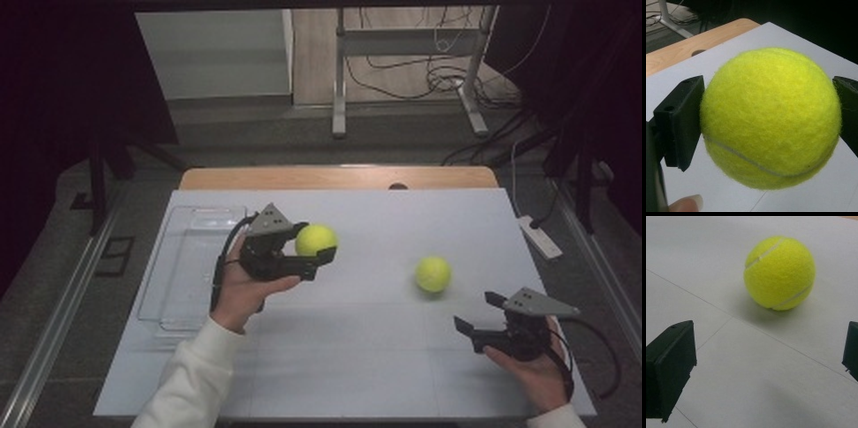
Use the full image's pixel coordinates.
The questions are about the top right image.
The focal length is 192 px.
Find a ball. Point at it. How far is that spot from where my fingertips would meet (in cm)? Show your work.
Where the fingertips would meet: pixel (763, 97), depth ≈ 10.8 cm
Ball: pixel (770, 116), depth ≈ 6.0 cm
Ahead = object depth - fingertip depth = 6.0 - 10.8 = -4.8 cm
Right of the fingertips ≈ 0.0 cm
Down from the fingertips ≈ 0.8 cm
Distance = sqrt(ahead^2 + right^2 + down^2) = sqrt((-4.8)^2 + 0.0^2 + 0.8^2) = 4.9 cm
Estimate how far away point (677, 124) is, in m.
0.073
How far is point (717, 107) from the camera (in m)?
0.067
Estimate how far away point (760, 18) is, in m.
1.422
